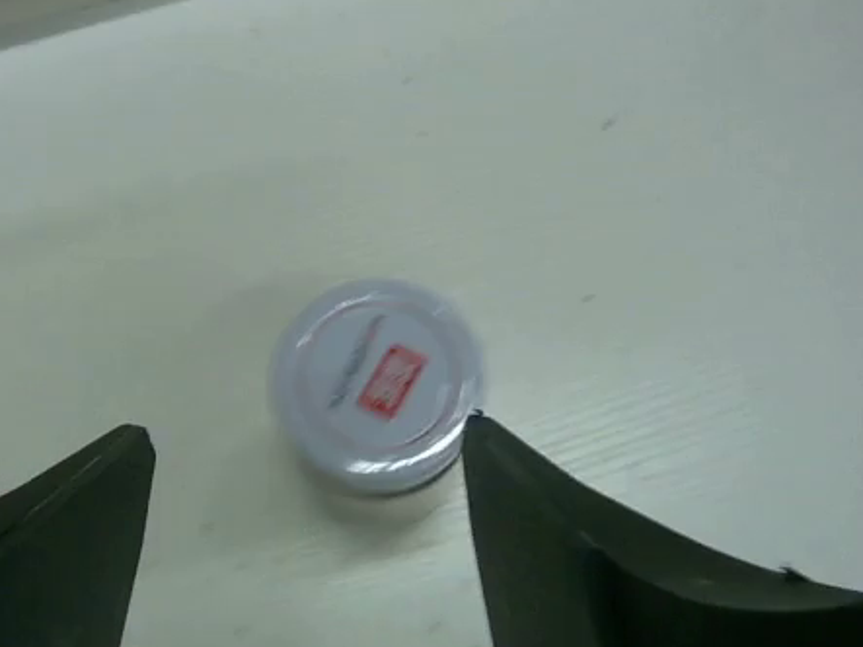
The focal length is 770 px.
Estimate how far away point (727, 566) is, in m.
0.078
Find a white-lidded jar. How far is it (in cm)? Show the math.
Location: (376, 371)
Opposite edges: (306, 458), (453, 311)
Size in pixels = sqrt((453 - 306)^2 + (458 - 311)^2) = 208 px
Actual size ≈ 5.9 cm
Distance from the camera = focal length * actual size / size in pixels = 770 * 5.9 / 208 = 21.8 cm
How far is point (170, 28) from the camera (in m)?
0.392
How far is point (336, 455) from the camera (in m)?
0.210
